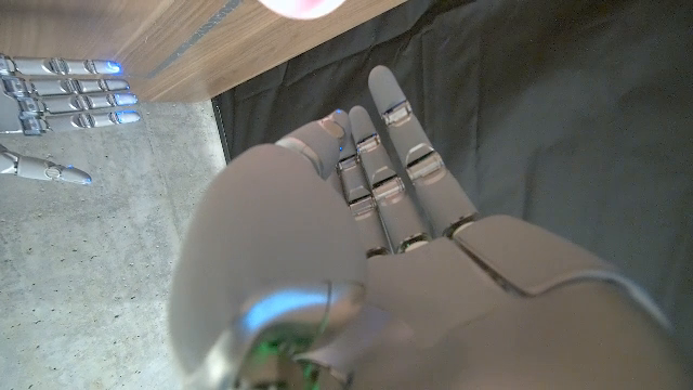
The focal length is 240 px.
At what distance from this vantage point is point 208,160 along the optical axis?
3.145 ft

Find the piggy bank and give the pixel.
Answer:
(301, 5)

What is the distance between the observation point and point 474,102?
478mm

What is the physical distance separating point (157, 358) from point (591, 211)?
1230mm

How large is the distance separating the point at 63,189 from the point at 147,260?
27.9cm

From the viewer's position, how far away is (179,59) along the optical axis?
1.814 feet

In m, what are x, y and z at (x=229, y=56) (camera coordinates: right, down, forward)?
(-0.275, -0.325, 0.590)

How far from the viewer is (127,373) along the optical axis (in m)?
0.75

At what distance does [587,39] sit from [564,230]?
29.8 centimetres

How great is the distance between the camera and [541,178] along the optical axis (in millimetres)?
455

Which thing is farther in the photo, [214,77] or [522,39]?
[214,77]

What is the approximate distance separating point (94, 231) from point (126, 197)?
0.374 feet

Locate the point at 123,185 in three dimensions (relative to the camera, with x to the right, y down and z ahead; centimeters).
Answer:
(-67.8, -4.5, 75.2)

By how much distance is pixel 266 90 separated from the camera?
0.77m

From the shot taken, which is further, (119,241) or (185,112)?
(185,112)

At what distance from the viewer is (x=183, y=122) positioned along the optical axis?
894mm

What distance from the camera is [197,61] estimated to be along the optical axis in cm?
58.1
